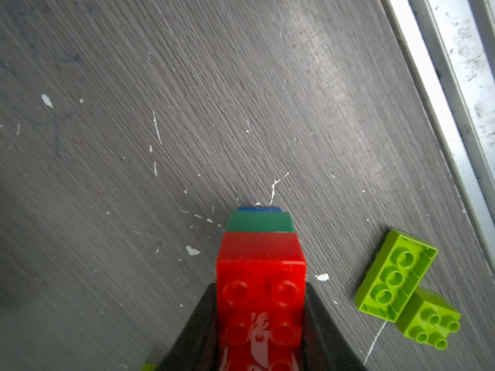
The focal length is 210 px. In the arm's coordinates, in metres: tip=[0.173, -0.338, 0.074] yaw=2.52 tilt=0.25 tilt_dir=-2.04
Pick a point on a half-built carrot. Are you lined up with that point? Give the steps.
Half-built carrot: pixel (260, 254)
Where the gripper would land: (255, 296)
Offset right in the image ≈ 0.003 m
Offset up in the image ≈ 0.030 m
Image right, in the arm's axes = (cos(yaw), sin(yaw)) = (cos(2.52), sin(2.52)) = (-0.813, 0.582)
Image up, in the arm's axes = (-sin(yaw), cos(yaw)) = (-0.582, -0.813)
Move = offset right · image right + offset up · image up = 0.003 · (-0.813, 0.582) + 0.030 · (-0.582, -0.813) = (-0.020, -0.023) m
Goal = tip + move = (0.173, -0.338) + (-0.020, -0.023) = (0.153, -0.361) m
Length of the move = √((-0.020)² + (-0.023)²) = 0.030 m
Lined up (within 0.02 m)? 0.030 ≥ 0.02, so no
